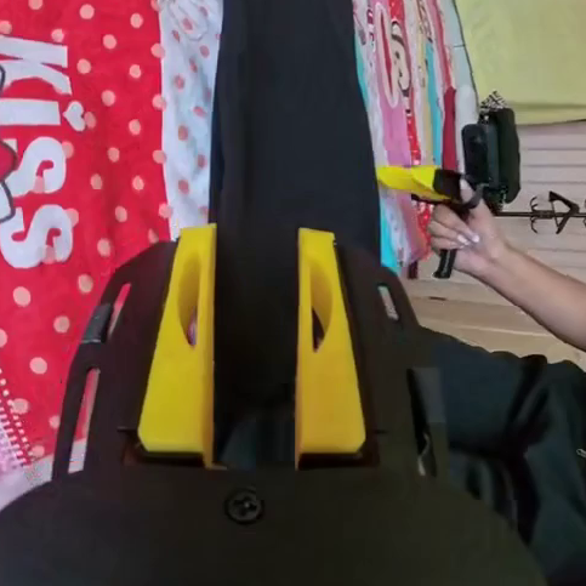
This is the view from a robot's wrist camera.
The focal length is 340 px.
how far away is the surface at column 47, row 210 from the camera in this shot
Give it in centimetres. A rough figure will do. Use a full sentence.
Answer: The surface at column 47, row 210 sits 12 cm from the camera.
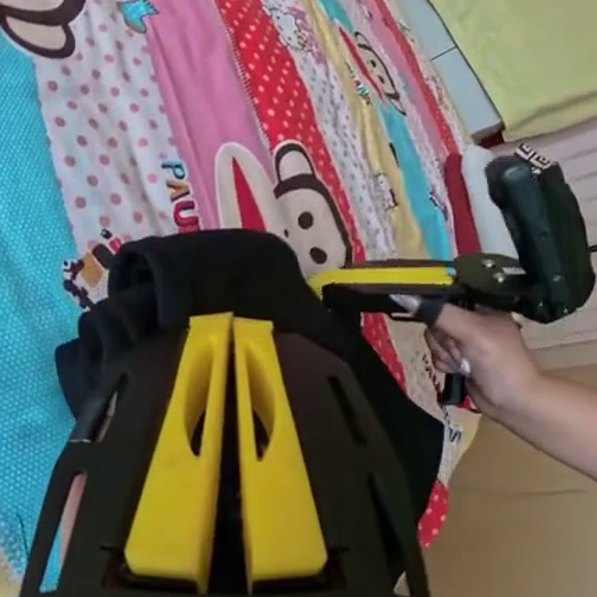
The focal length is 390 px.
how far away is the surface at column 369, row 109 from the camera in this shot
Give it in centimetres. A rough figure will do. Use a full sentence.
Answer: The surface at column 369, row 109 sits 57 cm from the camera.
